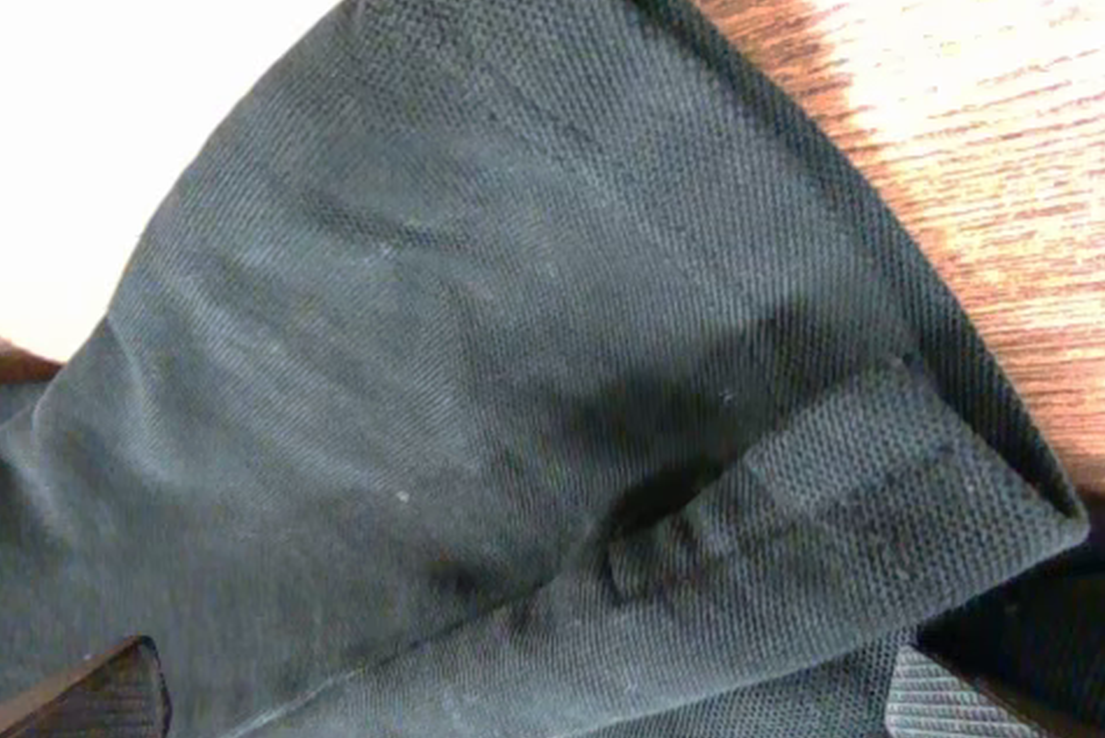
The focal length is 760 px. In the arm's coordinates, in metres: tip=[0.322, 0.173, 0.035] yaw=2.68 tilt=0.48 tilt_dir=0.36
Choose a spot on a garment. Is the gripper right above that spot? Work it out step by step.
Garment: pixel (529, 448)
Where the gripper would land: (574, 594)
Error right in the picture ≈ -0.015 m
Error up in the picture ≈ 0.003 m
Picture right, in the arm's axes = (cos(yaw), sin(yaw)) = (cos(2.68), sin(2.68)) = (-0.895, 0.445)
Picture up, in the arm's axes = (-sin(yaw), cos(yaw)) = (-0.445, -0.895)
Move = error right × picture right + error up × picture up = -0.015 × (-0.895, 0.445) + 0.003 × (-0.445, -0.895) = (0.012, -0.009) m
Target = tip + move = (0.322, 0.173) + (0.012, -0.009) = (0.334, 0.164) m
Distance to move = √(0.012² + (-0.009)²) = 0.015 m
Lined up (within 0.02 m)? 0.015 < 0.02, so yes
